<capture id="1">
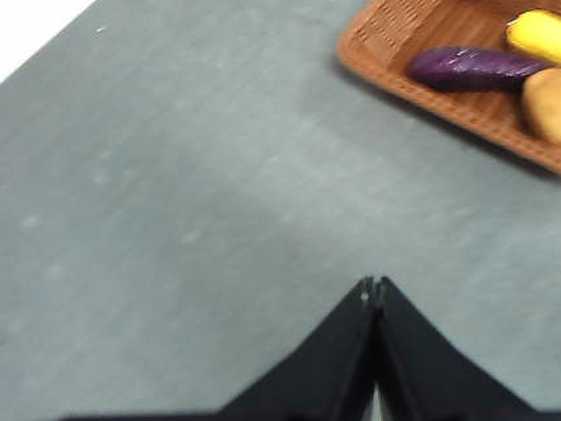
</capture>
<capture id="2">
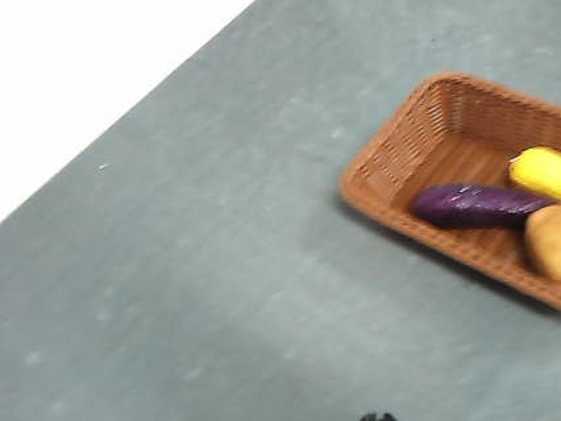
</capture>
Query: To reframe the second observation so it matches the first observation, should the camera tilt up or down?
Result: down
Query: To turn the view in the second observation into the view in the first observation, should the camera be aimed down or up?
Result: down
